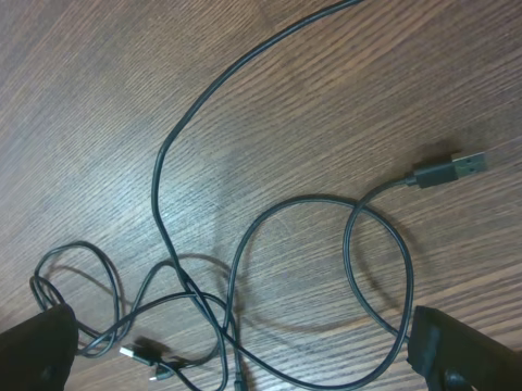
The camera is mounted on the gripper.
the USB plug seen at 448,171 distance (gripper tips) (meters) ... 0.127
